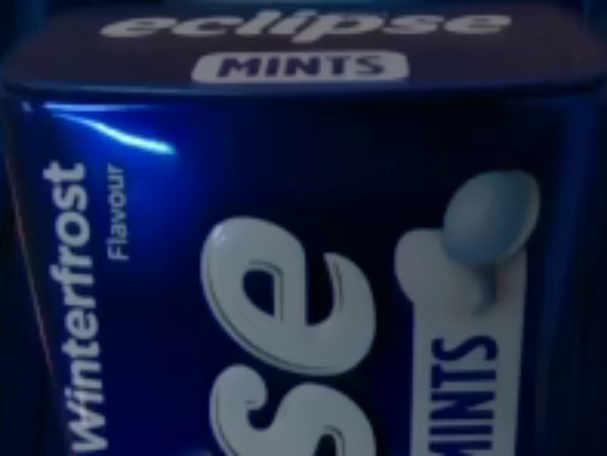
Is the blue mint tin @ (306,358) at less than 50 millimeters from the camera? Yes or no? no
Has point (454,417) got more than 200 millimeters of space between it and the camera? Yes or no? no
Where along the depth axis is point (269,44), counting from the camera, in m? 0.066
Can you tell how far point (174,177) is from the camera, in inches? 2.4
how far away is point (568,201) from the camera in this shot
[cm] 6.1
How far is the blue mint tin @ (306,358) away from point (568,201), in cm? 1.9
